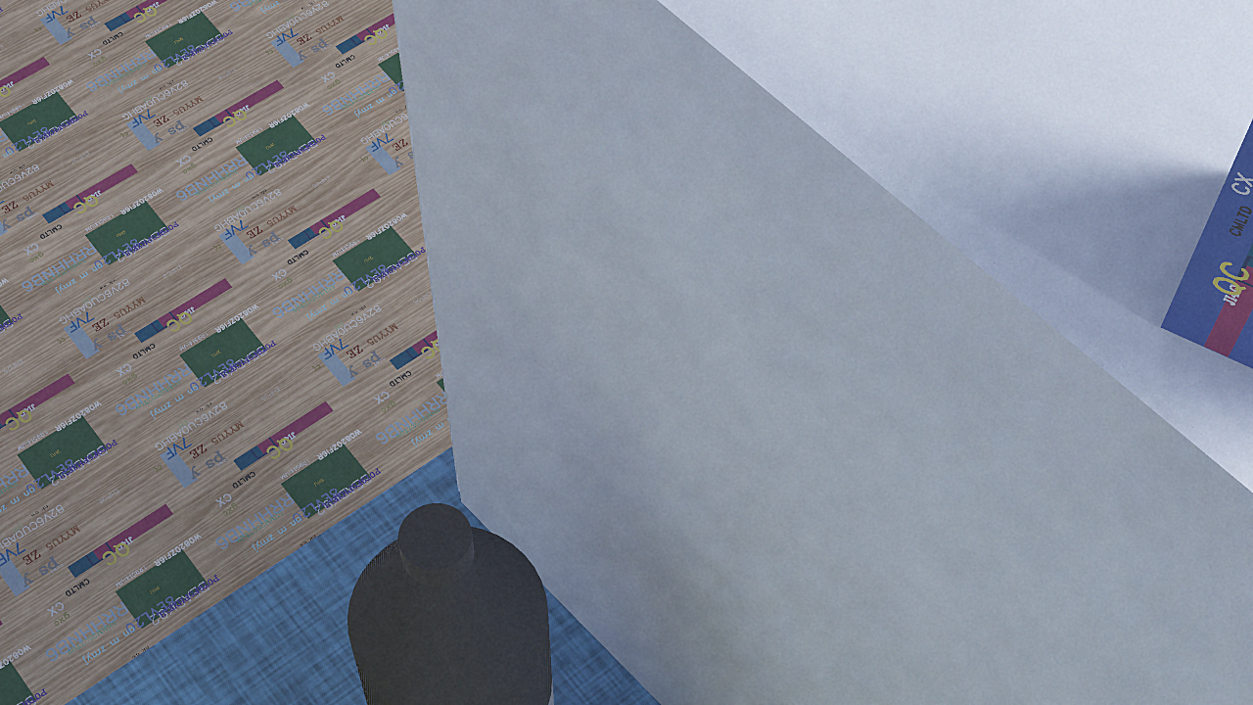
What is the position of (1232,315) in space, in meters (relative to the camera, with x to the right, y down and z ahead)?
(0.167, -0.010, 0.559)

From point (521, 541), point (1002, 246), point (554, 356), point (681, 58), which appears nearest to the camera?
point (1002, 246)

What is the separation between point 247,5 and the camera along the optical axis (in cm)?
233.7

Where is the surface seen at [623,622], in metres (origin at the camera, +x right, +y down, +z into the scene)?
(-0.002, 0.143, 1.078)

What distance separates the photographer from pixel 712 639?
3.222 ft

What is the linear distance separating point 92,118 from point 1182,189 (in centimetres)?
182.3

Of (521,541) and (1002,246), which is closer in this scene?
(1002,246)

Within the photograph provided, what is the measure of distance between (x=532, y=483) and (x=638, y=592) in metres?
0.081

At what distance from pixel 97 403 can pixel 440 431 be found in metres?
0.351

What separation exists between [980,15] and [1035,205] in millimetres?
74

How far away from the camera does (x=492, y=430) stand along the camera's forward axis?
3.443ft

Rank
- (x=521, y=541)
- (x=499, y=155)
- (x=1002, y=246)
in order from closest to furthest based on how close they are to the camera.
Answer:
(x=1002, y=246) < (x=499, y=155) < (x=521, y=541)

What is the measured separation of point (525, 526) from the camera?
3.642ft

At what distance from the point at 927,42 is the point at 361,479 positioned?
145.0 centimetres

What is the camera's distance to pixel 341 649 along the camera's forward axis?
1.132 metres

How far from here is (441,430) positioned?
2.051 meters

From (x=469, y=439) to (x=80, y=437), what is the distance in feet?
3.478

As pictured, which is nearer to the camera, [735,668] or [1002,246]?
[1002,246]

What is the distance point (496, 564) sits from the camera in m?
0.863

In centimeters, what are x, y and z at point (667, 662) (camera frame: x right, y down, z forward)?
(2.1, 16.2, 106.1)

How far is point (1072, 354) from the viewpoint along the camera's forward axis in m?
0.581

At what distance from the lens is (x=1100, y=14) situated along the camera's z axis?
0.641 metres

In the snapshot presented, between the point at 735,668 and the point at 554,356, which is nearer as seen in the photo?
the point at 554,356
